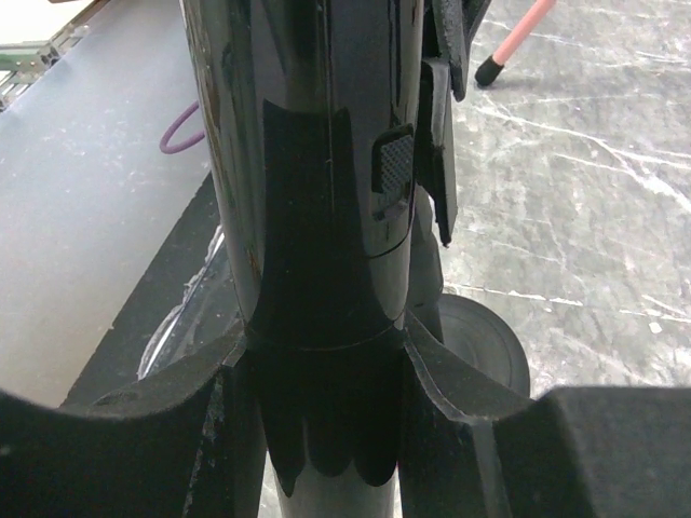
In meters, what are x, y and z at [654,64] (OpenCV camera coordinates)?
(0.285, -0.180, 0.423)

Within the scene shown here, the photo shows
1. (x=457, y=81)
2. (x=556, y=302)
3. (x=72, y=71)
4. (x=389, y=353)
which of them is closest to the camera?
(x=389, y=353)

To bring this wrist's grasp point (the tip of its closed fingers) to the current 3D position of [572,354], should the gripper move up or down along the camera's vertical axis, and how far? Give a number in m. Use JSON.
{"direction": "down", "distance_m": 0.040}

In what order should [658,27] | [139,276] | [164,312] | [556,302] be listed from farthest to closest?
[658,27] → [139,276] → [164,312] → [556,302]

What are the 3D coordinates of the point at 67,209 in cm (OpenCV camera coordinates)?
(-27.9, -4.9, 47.0)

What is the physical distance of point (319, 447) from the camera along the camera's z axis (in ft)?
0.348

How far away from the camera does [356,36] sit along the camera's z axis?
65 millimetres

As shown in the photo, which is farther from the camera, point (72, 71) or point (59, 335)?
point (72, 71)

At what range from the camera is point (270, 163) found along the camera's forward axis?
0.239ft

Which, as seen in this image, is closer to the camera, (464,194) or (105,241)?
(464,194)

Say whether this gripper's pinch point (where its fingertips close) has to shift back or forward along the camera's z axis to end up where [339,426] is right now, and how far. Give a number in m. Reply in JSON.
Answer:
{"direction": "back", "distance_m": 0.047}

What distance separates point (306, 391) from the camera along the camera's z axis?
0.321ft

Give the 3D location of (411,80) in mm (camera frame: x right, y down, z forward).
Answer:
(11, -29, 74)

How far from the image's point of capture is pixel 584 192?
1.161 feet

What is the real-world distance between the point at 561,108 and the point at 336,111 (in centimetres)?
41.2

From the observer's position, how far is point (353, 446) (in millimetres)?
106

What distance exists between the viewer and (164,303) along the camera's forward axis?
369 millimetres

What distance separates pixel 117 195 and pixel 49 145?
0.556 ft

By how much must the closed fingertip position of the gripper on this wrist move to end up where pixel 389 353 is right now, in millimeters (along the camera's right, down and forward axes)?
(13, 2, -50)

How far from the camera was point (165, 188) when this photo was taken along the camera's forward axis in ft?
1.493

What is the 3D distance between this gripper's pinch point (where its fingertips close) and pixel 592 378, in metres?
0.201

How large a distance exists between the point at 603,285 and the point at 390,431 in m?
0.253

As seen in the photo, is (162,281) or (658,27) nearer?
(162,281)

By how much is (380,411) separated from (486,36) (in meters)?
0.512

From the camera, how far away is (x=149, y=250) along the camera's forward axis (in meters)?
0.408

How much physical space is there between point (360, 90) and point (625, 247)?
0.316m

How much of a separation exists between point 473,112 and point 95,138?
420 millimetres
